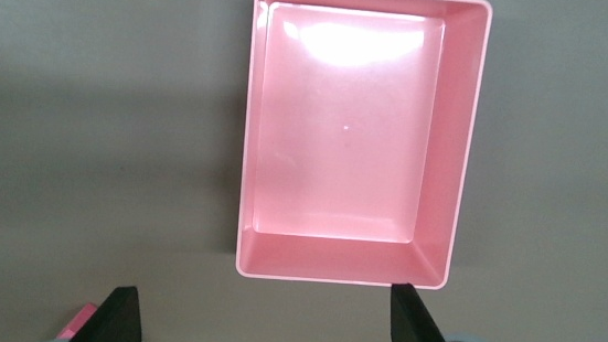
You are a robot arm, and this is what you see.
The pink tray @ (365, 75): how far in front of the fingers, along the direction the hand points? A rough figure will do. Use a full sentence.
The forward offset of the pink tray @ (365, 75) from the gripper's fingertips along the gripper's pointing direction is 38 centimeters.
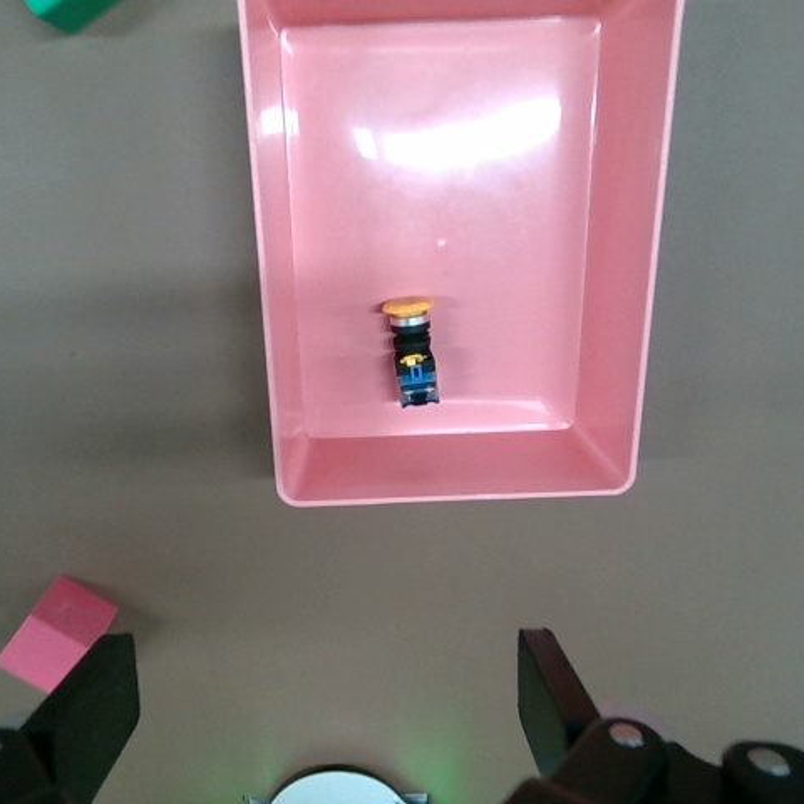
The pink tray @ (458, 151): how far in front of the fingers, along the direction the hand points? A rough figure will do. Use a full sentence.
The forward offset of the pink tray @ (458, 151) from the gripper's fingertips along the gripper's pointing direction is 32 centimeters.
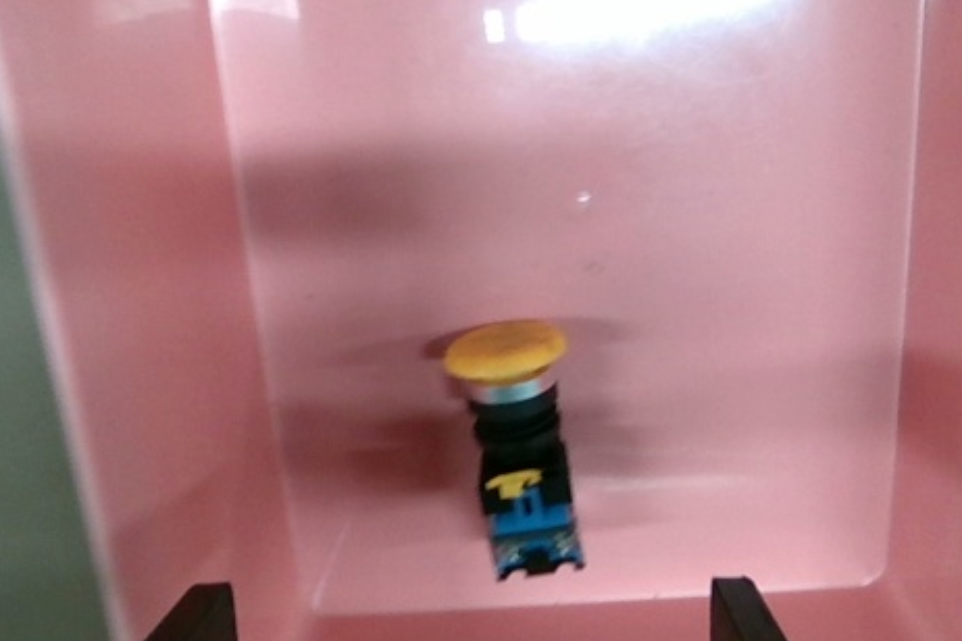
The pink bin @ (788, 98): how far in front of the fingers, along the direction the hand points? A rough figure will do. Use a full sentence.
The forward offset of the pink bin @ (788, 98) from the gripper's fingertips along the gripper's pointing direction is 10 centimeters.
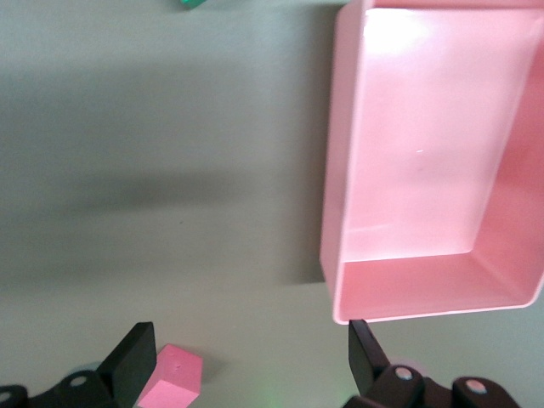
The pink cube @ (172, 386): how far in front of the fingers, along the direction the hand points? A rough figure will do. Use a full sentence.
The forward offset of the pink cube @ (172, 386) from the gripper's fingertips along the gripper's pointing direction is 25 centimeters.
